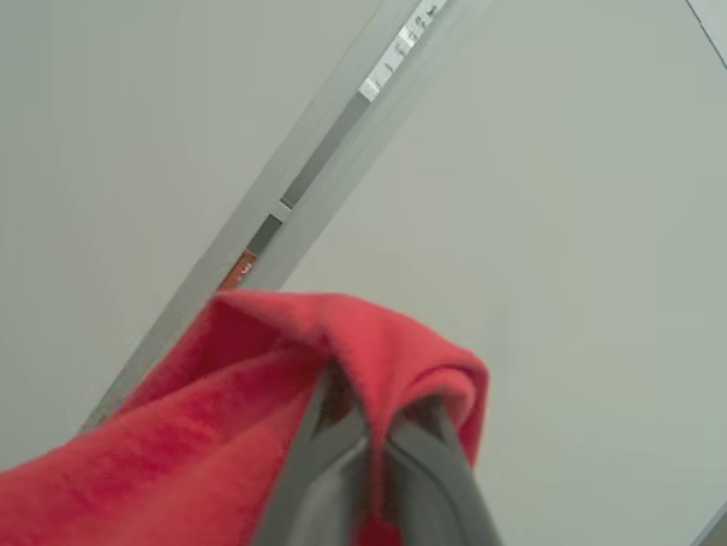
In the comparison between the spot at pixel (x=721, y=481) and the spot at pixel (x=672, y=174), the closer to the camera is the spot at pixel (x=672, y=174).
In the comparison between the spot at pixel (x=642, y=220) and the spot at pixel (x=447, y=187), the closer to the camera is the spot at pixel (x=447, y=187).
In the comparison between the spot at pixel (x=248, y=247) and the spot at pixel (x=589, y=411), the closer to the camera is the spot at pixel (x=248, y=247).
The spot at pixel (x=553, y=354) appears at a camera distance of 78.9cm.
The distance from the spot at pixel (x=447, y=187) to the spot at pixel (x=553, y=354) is 29.1cm.
